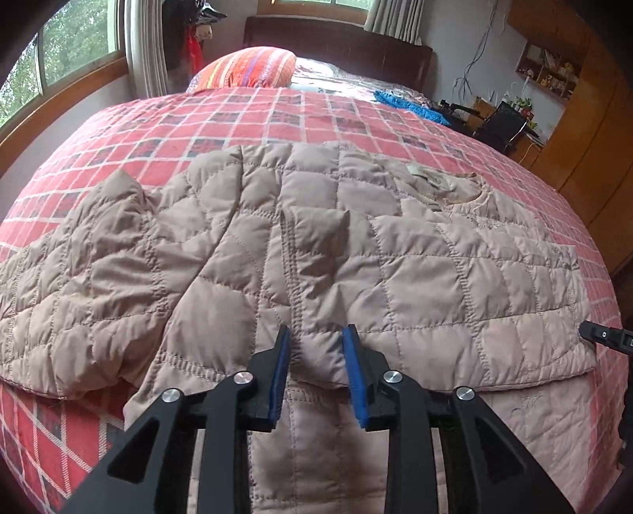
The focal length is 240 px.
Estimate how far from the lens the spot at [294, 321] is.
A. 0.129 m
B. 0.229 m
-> A.
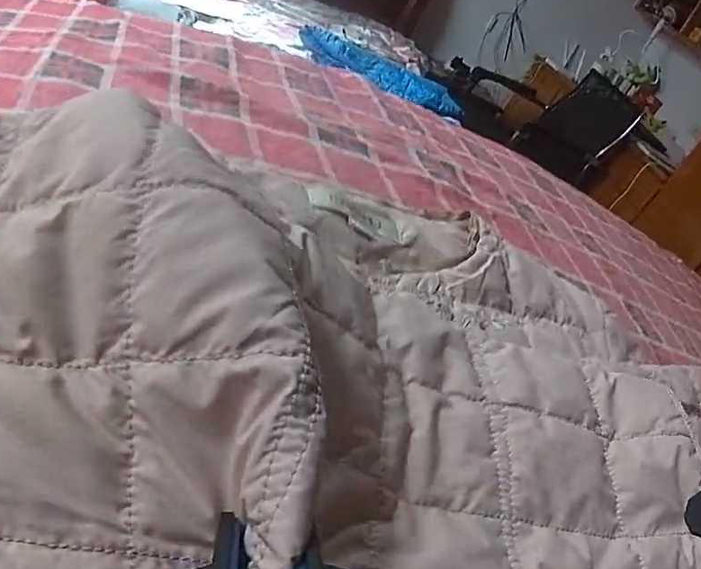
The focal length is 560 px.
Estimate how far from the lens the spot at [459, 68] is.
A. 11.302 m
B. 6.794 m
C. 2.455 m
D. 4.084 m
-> C.
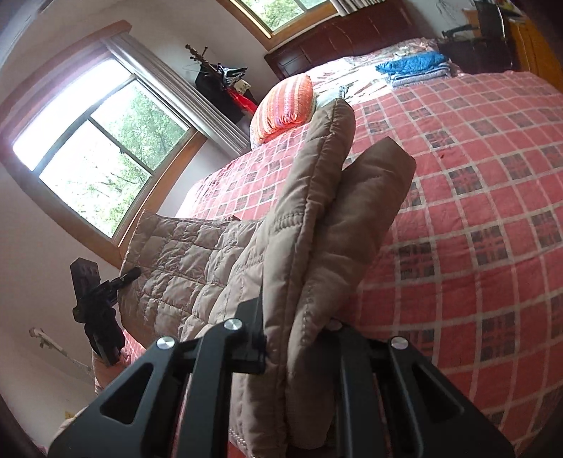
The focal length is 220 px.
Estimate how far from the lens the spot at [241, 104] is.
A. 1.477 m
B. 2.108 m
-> B.
